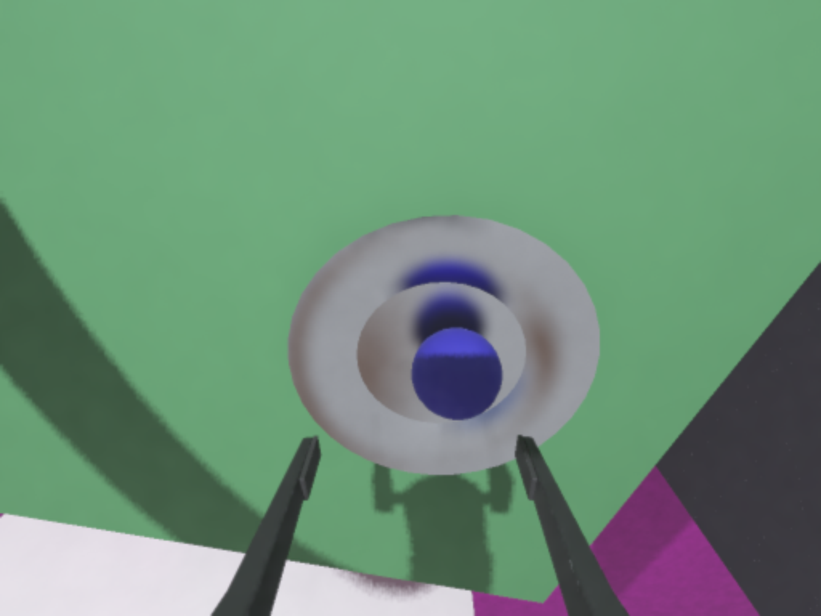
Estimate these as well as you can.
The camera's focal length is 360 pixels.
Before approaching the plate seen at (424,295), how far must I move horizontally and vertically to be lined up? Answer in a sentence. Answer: Go 0.5 cm right and 1.0 cm up.
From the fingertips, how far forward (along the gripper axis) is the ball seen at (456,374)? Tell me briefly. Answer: Around 6.2 cm to go.
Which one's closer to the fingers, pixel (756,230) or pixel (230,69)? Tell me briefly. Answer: closer: pixel (230,69)
